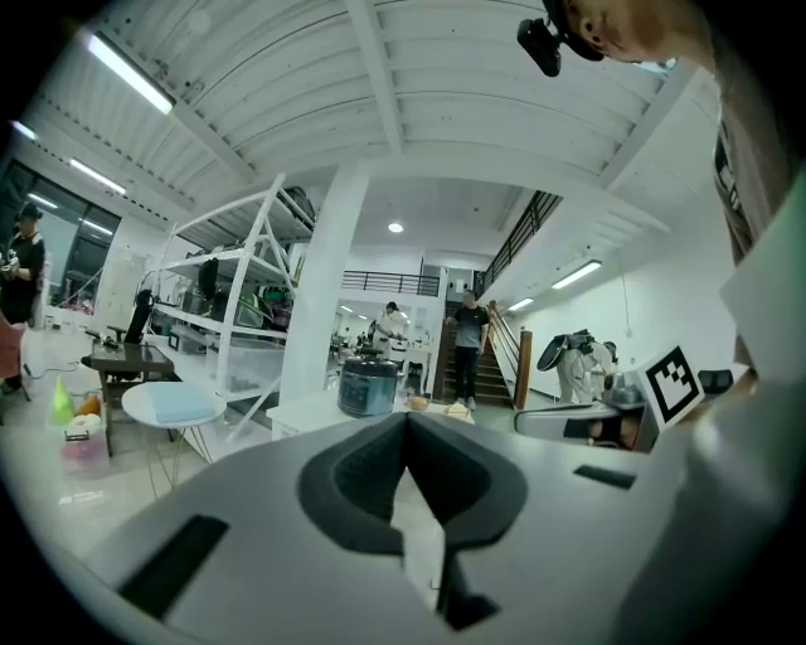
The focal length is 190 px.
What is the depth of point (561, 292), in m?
3.502
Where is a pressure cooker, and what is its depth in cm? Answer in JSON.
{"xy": [368, 387], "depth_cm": 69.5}
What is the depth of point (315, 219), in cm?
150.9
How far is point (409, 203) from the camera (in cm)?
578.9
